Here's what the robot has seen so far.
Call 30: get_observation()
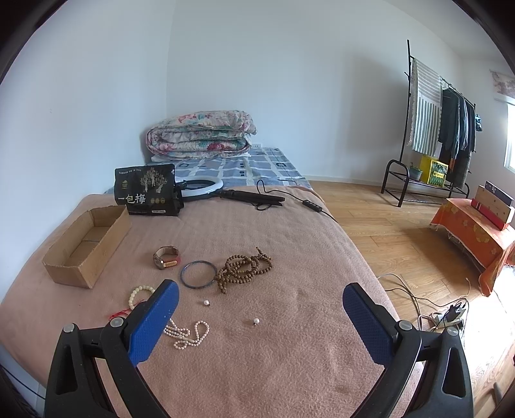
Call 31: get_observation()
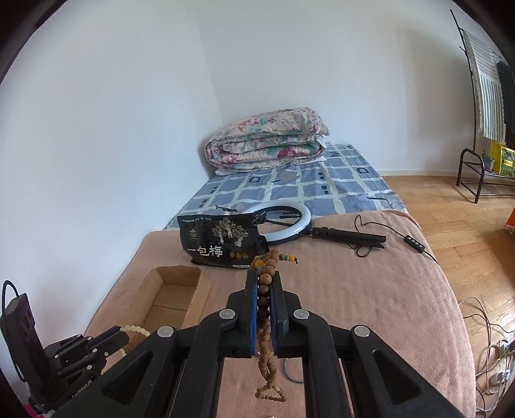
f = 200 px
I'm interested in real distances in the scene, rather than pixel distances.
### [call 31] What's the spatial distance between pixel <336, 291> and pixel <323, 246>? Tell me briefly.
~15.1 cm

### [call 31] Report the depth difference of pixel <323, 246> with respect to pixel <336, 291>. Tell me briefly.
12.6 cm more distance.

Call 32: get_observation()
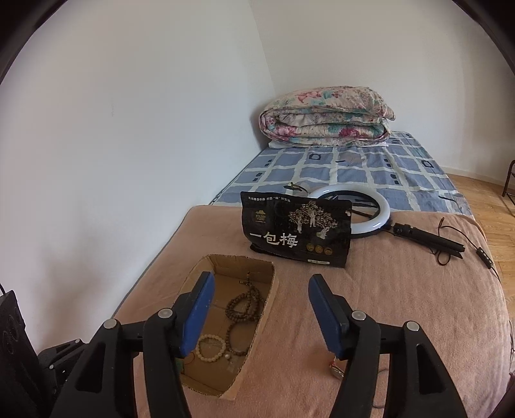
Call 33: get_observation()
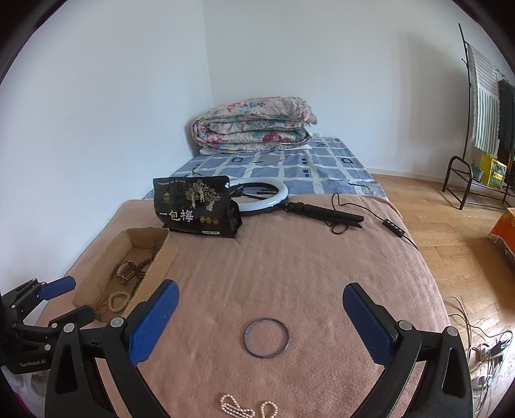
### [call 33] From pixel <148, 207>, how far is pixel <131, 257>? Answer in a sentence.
My estimate is 26.3 cm.

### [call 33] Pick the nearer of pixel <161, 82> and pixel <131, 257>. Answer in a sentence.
I'd say pixel <131, 257>.

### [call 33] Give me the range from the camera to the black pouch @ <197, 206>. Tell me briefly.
47.1 cm.

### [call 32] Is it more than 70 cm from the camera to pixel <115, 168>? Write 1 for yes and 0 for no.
0

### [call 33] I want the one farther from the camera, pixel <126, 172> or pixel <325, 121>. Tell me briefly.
Probably pixel <325, 121>.

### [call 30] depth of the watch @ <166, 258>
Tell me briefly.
Looks like 38.8 cm.

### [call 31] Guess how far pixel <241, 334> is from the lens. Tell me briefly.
Maybe 7.1 cm.

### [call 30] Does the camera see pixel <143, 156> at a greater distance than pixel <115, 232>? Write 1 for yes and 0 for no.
1

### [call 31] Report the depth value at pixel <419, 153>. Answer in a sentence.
Its depth is about 127.7 cm.

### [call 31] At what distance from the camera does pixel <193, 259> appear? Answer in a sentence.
I'd estimate 57.4 cm.

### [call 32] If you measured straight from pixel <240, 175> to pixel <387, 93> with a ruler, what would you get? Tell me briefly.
approx 123.1 cm

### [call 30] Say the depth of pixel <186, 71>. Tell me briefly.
Looks like 127.7 cm.

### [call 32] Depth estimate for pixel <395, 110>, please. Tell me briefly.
102.1 cm, roughly.

